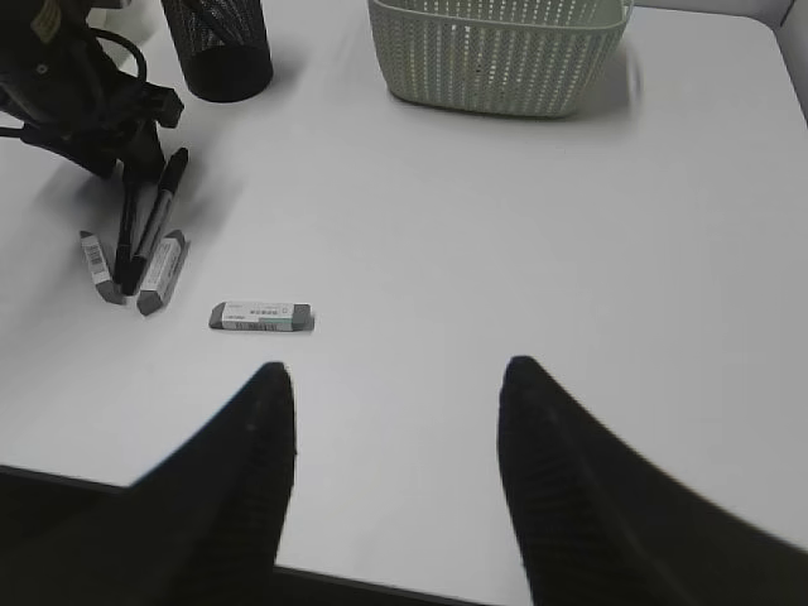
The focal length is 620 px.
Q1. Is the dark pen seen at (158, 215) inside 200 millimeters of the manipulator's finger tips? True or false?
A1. False

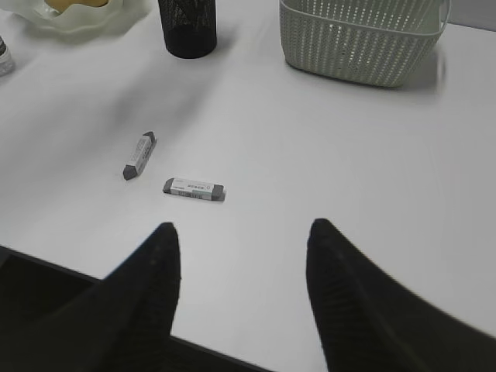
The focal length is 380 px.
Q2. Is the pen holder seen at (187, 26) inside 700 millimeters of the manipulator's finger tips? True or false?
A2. True

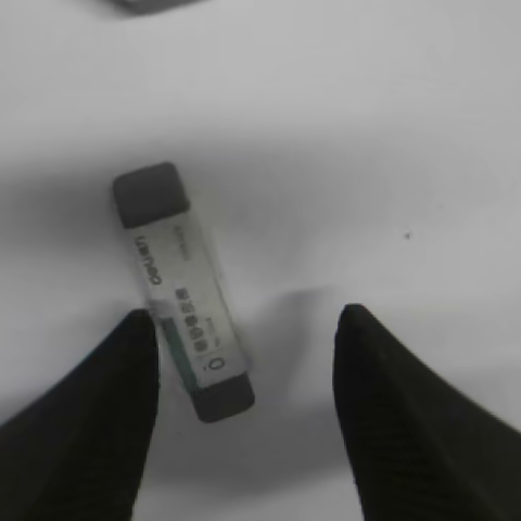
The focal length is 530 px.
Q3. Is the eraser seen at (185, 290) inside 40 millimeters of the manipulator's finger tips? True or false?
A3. True

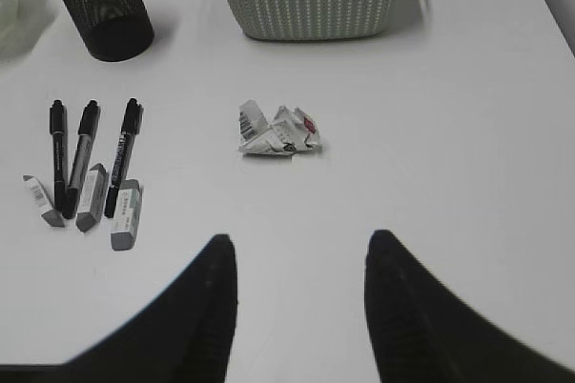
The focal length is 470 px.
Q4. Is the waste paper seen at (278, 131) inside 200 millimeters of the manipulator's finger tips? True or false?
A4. False

